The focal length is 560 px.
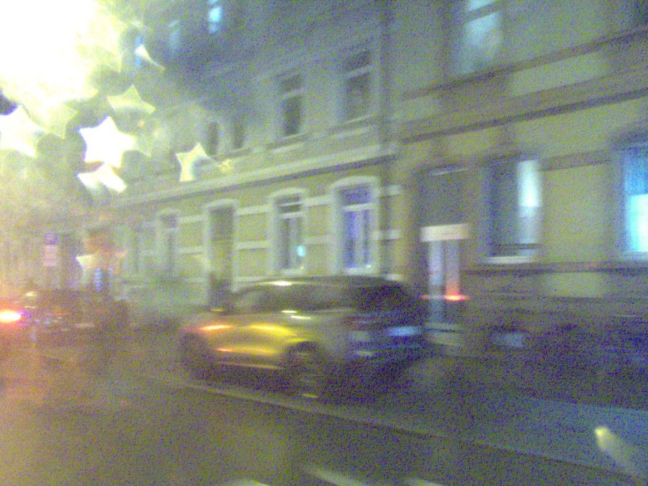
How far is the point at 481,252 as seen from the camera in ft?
36.0

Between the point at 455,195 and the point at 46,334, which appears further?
the point at 46,334

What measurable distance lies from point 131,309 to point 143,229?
2.79 metres

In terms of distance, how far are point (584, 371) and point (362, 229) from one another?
6.13 m

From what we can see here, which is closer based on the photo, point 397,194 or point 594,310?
point 594,310

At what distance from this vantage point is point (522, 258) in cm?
1046

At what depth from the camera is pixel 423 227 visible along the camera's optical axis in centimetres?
1220

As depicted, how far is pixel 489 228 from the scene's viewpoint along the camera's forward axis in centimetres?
1102

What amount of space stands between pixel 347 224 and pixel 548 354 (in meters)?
6.06

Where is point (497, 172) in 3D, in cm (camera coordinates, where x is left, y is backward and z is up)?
(-361, -1137, 141)

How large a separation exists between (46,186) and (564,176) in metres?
24.6

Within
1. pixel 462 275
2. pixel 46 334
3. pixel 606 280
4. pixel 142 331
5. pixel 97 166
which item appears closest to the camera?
pixel 606 280

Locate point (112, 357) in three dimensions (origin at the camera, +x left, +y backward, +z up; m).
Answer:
(4.79, -12.89, -2.54)

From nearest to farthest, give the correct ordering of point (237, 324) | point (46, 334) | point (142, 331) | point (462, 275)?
point (237, 324)
point (462, 275)
point (46, 334)
point (142, 331)

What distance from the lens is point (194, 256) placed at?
17985mm

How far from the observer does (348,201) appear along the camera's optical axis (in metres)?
14.1

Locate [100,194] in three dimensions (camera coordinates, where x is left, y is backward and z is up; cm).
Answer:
(884, -2282, 185)

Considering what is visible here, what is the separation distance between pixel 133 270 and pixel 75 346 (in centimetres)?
653

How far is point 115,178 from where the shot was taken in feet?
72.2

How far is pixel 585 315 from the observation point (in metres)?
9.25

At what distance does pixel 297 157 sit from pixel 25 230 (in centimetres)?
1959

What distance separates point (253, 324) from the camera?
823 centimetres

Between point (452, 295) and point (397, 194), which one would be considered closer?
point (452, 295)
